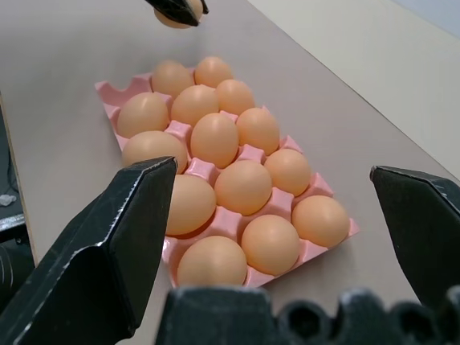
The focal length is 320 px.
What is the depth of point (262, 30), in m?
0.511
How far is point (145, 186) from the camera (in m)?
0.074
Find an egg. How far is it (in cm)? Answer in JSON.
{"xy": [319, 219], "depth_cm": 22.6}
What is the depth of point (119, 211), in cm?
6.3
